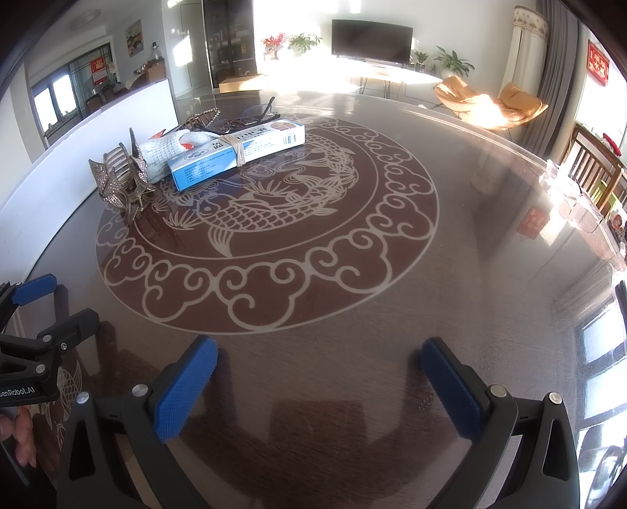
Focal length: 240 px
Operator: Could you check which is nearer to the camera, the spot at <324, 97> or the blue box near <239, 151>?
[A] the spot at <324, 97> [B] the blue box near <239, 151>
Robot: [B] the blue box near <239, 151>
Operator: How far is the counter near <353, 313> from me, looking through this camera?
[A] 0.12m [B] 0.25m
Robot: [A] 0.12m
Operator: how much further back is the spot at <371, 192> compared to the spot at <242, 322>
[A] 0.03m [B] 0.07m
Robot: [B] 0.07m
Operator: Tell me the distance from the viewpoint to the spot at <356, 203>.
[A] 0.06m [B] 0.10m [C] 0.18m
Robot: [C] 0.18m
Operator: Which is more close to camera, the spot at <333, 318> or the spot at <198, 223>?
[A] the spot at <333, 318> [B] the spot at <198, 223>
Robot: [A] the spot at <333, 318>
